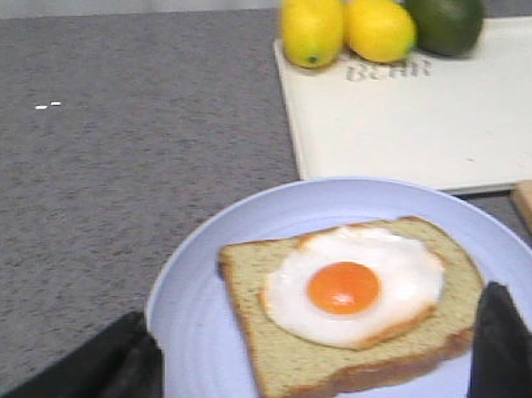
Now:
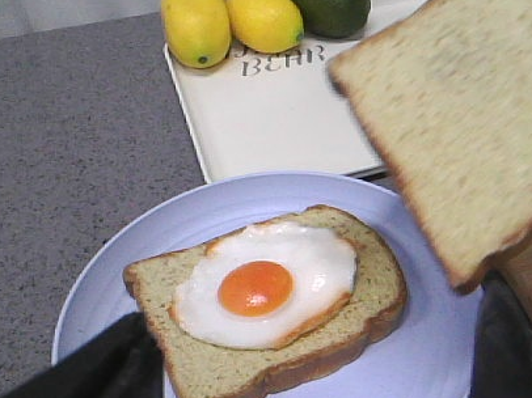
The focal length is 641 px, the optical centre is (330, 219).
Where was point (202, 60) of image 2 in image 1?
[311, 60]
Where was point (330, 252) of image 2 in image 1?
[420, 263]
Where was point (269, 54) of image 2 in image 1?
[375, 62]
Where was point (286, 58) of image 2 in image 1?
[391, 68]
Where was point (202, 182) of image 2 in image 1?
[297, 177]
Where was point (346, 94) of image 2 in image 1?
moved
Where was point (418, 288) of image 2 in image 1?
hidden
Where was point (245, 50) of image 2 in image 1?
[352, 55]
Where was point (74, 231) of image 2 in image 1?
[171, 206]
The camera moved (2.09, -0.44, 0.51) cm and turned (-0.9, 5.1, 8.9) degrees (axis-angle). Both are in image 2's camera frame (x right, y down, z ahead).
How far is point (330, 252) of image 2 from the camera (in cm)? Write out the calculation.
In image 1: (420, 263)
Lens distortion: small
With the camera's turn undone = (420, 263) rotated by (0.9, -5.1, -8.9) degrees = (367, 243)
Shift in x = 367 - 330 = 37 px
Pixels from centre = 367 - 330 = 37 px
Depth = (focal length * move right - pixels from centre * move ahead) / shift = (641 * 2.09 - 37 * 0.51) / 37 = (1339.69 - 18.87) / 37 = 1320.82 / 37 = 35.7 cm
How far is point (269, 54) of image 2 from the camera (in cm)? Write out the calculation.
In image 1: (375, 62)
Lens distortion: small
With the camera's turn undone = (375, 62) rotated by (0.9, -5.1, -8.9) degrees = (292, 51)
Shift in x = 292 - 269 = 23 px
Pixels from centre = 292 - 330 = -38 px
Depth = (focal length * move right - pixels from centre * move ahead) / shift = (641 * 2.09 - (-38) * 0.51) / 23 = (1339.69 - (-19.38)) / 23 = 1359.07 / 23 = 59.1 cm
